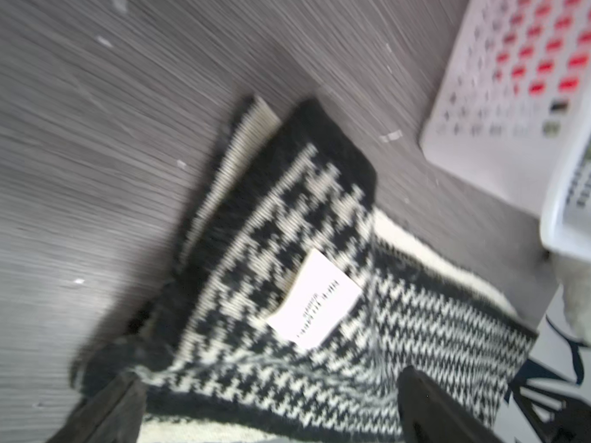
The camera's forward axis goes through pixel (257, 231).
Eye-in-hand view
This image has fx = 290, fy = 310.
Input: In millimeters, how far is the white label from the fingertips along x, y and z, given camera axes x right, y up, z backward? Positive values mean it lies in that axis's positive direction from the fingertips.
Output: (34, 11, -76)
